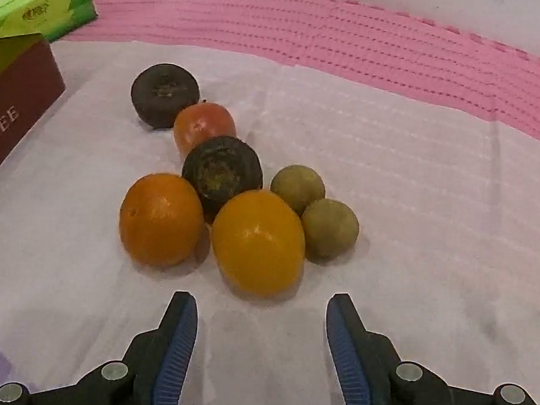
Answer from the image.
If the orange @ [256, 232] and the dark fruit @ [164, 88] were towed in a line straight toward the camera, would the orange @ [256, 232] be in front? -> Yes.
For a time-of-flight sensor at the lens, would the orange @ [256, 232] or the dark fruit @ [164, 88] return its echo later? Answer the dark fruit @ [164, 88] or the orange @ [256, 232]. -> The dark fruit.
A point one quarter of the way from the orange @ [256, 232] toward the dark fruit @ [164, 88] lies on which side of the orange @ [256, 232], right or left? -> Left.
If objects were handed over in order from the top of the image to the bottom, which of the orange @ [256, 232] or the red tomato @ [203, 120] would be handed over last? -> The orange.
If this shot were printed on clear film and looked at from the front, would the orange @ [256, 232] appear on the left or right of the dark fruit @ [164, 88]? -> Right.
